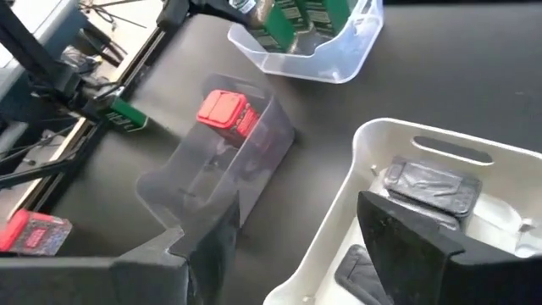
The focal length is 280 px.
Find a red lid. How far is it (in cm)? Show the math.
Pixel: (224, 102)
Edge pixels: (212, 125), (230, 92)
Size in pixels = √((230 - 212)² + (125 - 92)²) = 38 px
Physical size ≈ 4.8 cm
Distance = focal length × physical size / size in pixels = 280 × 4.8 / 38 = 35.4 cm
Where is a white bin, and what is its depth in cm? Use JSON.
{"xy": [509, 207], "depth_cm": 23.1}
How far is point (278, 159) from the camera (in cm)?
36.4
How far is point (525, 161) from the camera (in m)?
0.184
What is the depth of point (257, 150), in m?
0.323
